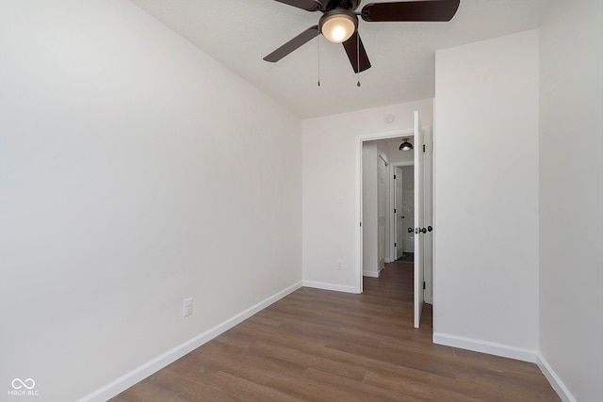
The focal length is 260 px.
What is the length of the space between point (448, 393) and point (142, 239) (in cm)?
219

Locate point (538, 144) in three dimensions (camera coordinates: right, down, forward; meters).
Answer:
(1.76, -0.42, 1.96)

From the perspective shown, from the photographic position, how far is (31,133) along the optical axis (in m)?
1.29

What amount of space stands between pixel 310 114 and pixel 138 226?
108 inches

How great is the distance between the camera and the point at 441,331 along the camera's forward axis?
2246 millimetres

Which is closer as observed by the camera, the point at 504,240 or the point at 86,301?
the point at 86,301

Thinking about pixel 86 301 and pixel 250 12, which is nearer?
pixel 86 301

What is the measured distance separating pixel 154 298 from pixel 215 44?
2033 millimetres

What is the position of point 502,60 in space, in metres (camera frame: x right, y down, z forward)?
(1.58, -1.10, 2.07)

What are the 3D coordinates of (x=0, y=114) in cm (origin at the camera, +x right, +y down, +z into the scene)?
(-137, -39, 120)

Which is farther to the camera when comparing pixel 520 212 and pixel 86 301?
pixel 520 212

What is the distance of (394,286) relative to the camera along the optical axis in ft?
12.6

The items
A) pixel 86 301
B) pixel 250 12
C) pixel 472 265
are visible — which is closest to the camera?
pixel 86 301

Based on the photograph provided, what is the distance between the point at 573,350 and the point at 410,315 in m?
1.43

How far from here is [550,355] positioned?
1759 mm

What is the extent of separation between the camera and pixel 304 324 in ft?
8.60

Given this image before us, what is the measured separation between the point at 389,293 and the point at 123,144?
338 cm

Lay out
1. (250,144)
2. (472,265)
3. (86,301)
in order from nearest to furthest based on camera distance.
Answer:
(86,301)
(472,265)
(250,144)

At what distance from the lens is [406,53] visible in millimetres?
2295

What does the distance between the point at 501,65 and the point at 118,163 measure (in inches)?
113

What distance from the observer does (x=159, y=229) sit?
1.91m

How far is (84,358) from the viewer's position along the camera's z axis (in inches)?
58.2

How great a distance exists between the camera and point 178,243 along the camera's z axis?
2043 millimetres
